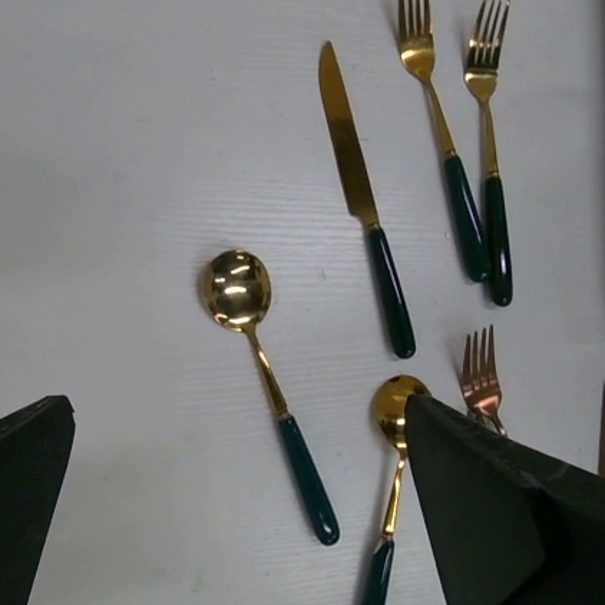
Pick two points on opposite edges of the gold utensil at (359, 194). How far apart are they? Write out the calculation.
True size ≈ 19.0 cm
Edges: (320, 56), (406, 358)
Size in the image = sqrt((406 - 320)^2 + (358 - 56)^2) = 314 px
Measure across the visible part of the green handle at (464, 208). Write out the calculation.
True size ≈ 8.0 cm
Edges: (452, 157), (481, 281)
Size in the image = sqrt((481 - 452)^2 + (281 - 157)^2) = 127 px
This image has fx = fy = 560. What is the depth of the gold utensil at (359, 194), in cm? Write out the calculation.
Distance = focal length * true size / size in the image = 560 * 19.0 / 314 = 33.9 cm
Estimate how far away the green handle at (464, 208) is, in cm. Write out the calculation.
Distance = focal length * true size / size in the image = 560 * 8.0 / 127 = 35.3 cm
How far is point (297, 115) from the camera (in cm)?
33.5
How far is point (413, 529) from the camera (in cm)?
36.0
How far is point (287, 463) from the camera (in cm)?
33.9
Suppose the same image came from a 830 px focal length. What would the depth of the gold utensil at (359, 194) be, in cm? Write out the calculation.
Distance = focal length * true size / size in the image = 830 * 19.0 / 314 = 50.2 cm
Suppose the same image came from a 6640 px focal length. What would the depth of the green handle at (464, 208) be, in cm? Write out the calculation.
Distance = focal length * true size / size in the image = 6640 * 8.0 / 127 = 418.3 cm
